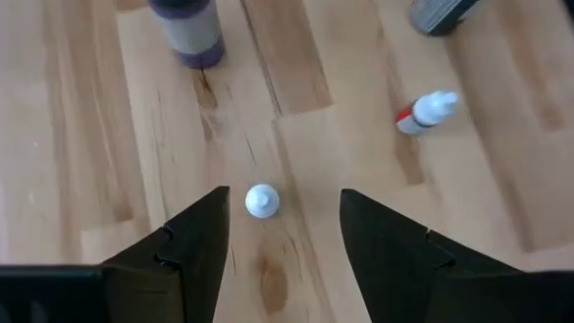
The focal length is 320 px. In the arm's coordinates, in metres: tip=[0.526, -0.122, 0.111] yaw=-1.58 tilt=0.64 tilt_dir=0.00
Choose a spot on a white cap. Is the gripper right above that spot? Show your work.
White cap: at (263, 198)
Where the gripper would land: (281, 222)
Offset right in the picture ≈ -0.011 m
Offset up in the picture ≈ 0.009 m
Picture right, in the arm's axes = (cos(yaw), sin(yaw)) = (cos(-1.58), sin(-1.58)) = (-0.009, -1.000)
Picture up, in the arm's axes = (-sin(yaw), cos(yaw)) = (1.000, -0.009)
Move = offset right × picture right + offset up × picture up = -0.011 × (-0.009, -1.000) + 0.009 × (1.000, -0.009) = (0.009, 0.011) m
Target = tip + move = (0.526, -0.122) + (0.009, 0.011) = (0.535, -0.111) m
Distance to move = √(0.009² + 0.011²) = 0.014 m
Lined up (within 0.02 m)? 0.014 < 0.02, so yes
